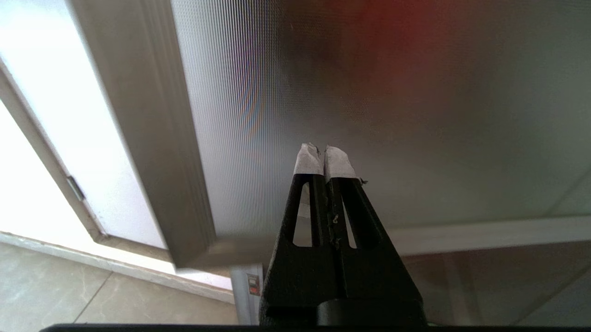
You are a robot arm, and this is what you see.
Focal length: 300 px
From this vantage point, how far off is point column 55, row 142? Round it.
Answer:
The camera is separated from point column 55, row 142 by 81cm.
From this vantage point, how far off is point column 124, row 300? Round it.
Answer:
The camera is separated from point column 124, row 300 by 110cm.
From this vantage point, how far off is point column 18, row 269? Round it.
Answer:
The camera is separated from point column 18, row 269 by 116cm.
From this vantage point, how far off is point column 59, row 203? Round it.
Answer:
The camera is separated from point column 59, row 203 by 96cm.
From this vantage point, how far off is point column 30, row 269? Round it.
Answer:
The camera is separated from point column 30, row 269 by 116cm.
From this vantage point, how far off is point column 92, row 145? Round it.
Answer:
The camera is separated from point column 92, row 145 by 78cm.
